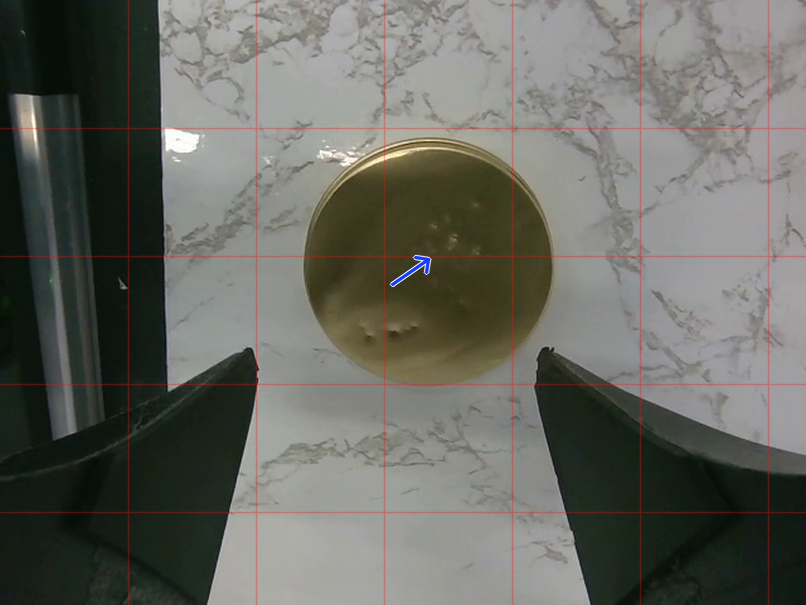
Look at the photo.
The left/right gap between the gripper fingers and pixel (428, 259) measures 1.1 centimeters to the right.
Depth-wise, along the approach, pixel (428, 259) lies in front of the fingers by 3.5 centimeters.
